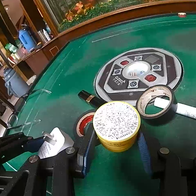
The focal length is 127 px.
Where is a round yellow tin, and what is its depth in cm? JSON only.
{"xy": [117, 125], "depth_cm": 9.3}
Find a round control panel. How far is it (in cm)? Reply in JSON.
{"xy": [138, 73], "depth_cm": 24.7}
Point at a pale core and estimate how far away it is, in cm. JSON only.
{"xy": [156, 104], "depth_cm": 17.6}
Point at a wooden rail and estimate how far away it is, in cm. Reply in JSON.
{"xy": [138, 8], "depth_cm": 92.2}
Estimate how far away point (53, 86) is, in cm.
34.3
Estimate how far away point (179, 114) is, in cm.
16.2
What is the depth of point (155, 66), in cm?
24.5
